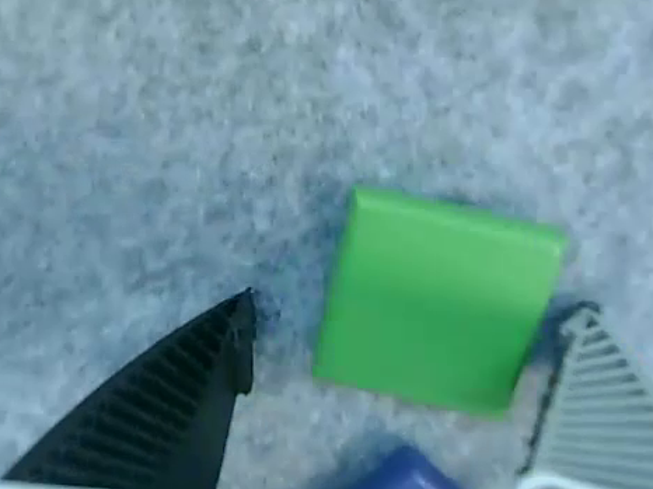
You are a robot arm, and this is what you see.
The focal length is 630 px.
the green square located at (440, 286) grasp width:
3.5 cm
